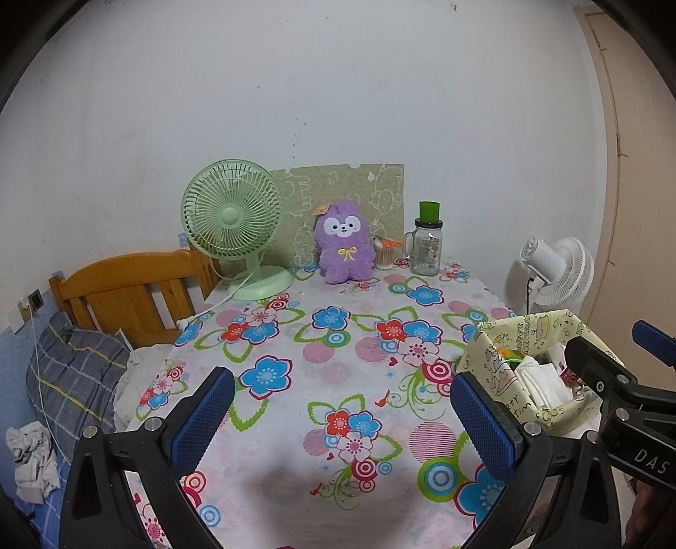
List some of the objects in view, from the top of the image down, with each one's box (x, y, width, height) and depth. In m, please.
green electric fan: [181, 160, 112, 141]; 0.452 m
purple plush toy: [314, 199, 61, 85]; 0.622 m
glass mason jar mug: [403, 218, 39, 58]; 0.625 m
cotton swab container: [373, 236, 29, 34]; 0.673 m
yellow storage box: [458, 310, 164, 125]; 0.302 m
white cloth: [113, 344, 61, 88]; 0.530 m
white cloth: [515, 356, 58, 53]; 0.199 m

